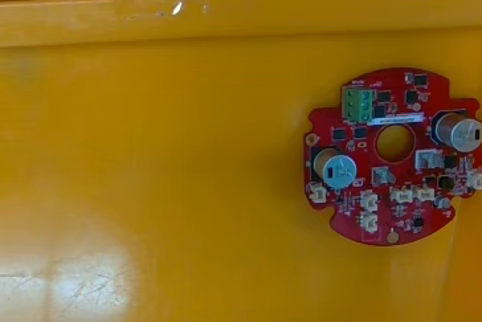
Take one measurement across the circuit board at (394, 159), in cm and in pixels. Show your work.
True span ≈ 9.1 cm
Endpoints: (391, 69), (397, 244)
Span in the image = sqrt((397 - 391)^2 + (244 - 69)^2) = 175 px
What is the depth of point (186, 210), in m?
0.27
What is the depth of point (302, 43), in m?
0.24
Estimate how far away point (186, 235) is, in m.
0.28
